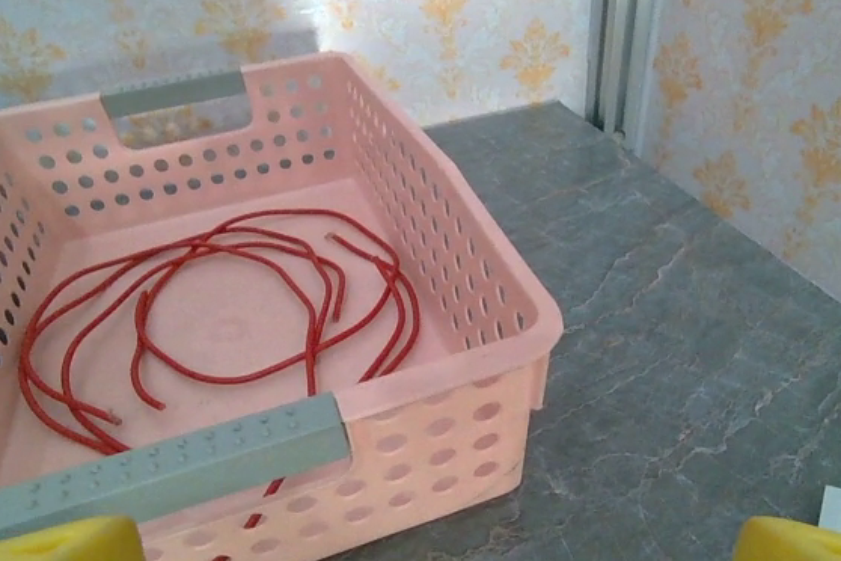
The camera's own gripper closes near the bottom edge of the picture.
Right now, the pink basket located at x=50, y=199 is 36.4 cm from the gripper tips.
